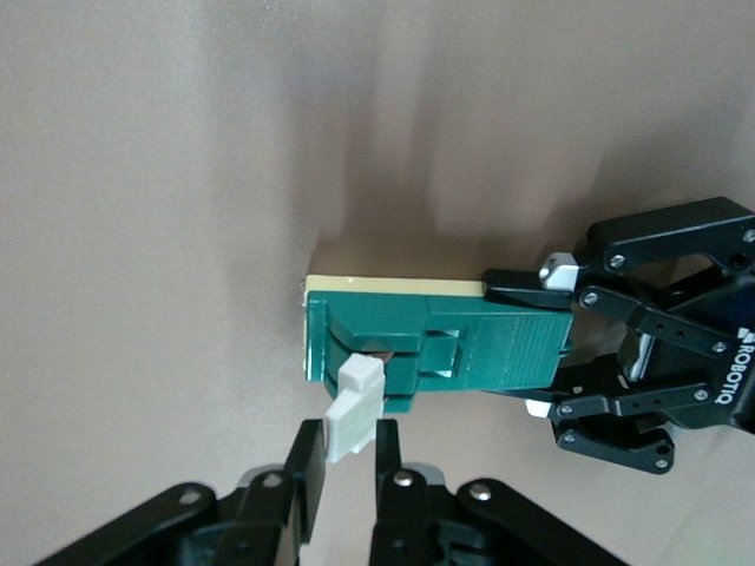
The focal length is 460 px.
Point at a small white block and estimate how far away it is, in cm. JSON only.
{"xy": [352, 415], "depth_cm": 15.5}
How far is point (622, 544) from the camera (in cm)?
33.9
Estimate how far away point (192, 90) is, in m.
0.170
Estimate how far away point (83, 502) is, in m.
0.264
